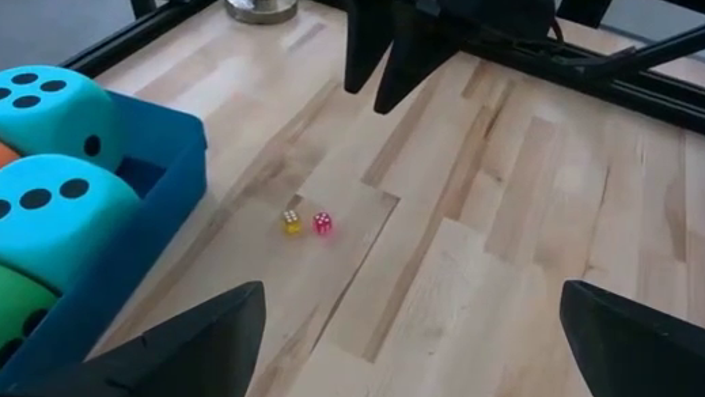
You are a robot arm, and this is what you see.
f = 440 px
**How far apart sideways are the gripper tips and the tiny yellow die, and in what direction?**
Left: 3.2 inches

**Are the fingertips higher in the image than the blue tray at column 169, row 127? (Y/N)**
N

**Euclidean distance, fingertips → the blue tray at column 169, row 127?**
About 13.1 inches

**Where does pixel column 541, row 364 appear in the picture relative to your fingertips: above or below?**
Below

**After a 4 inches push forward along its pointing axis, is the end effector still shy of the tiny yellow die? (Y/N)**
Y

